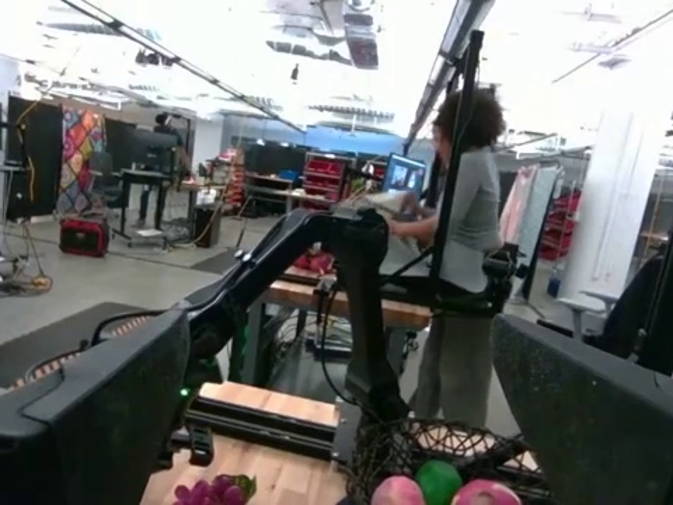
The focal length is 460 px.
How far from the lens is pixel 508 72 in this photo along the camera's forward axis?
486.9 centimetres

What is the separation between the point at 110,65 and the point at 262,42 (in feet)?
6.153

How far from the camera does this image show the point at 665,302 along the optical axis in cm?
63.0

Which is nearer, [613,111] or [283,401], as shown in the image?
[283,401]

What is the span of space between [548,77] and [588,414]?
5401 mm

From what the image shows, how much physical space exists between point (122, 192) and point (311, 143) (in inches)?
95.58

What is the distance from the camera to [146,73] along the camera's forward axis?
17.675ft

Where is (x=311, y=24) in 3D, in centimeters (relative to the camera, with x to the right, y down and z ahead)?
(-27.8, -249.3, 495.5)

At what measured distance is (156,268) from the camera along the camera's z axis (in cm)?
491.1

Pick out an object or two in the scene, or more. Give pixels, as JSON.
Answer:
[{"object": "person", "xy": [457, 267]}]

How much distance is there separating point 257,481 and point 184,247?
556.9 cm

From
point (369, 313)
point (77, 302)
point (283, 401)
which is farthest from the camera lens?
point (77, 302)

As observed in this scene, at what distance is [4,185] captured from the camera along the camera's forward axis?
3741 mm

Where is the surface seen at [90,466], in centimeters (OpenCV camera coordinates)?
(-3.6, 3.1, 6.3)

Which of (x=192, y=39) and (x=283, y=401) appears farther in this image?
(x=192, y=39)

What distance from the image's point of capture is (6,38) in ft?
15.763

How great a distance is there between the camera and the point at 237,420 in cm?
78.2

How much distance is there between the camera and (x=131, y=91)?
17.843 feet
